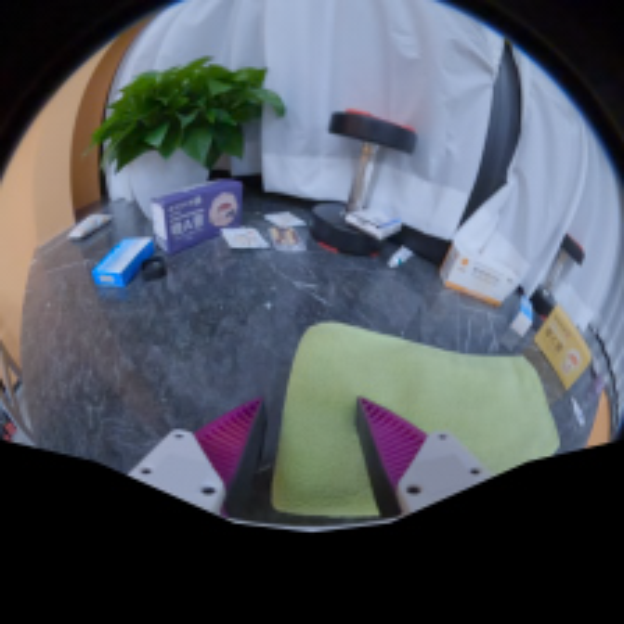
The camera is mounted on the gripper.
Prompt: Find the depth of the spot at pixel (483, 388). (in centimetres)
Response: 23.4 cm

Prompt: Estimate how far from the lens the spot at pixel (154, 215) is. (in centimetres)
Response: 32.7 cm

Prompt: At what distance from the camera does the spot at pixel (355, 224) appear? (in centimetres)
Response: 39.1 cm

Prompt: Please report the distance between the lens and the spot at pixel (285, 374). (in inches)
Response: 9.3 in

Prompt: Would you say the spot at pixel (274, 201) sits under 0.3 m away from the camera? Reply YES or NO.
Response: NO

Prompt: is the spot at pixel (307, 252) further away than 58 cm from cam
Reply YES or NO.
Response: NO

